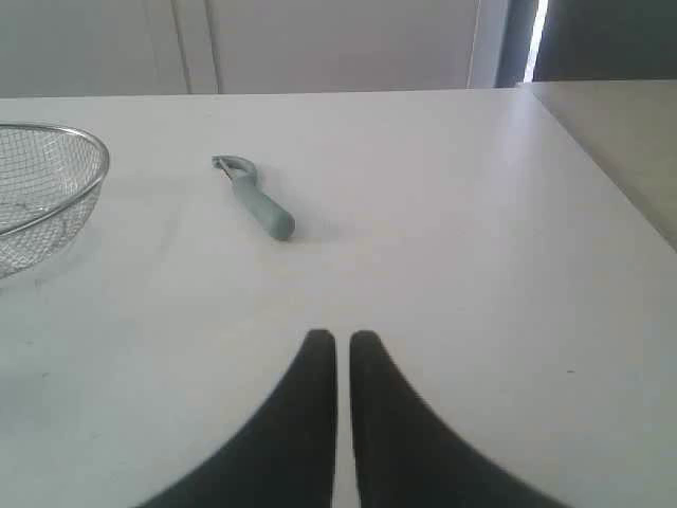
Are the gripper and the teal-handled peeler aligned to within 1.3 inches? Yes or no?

no

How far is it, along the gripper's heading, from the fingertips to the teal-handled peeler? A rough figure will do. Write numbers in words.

twelve inches

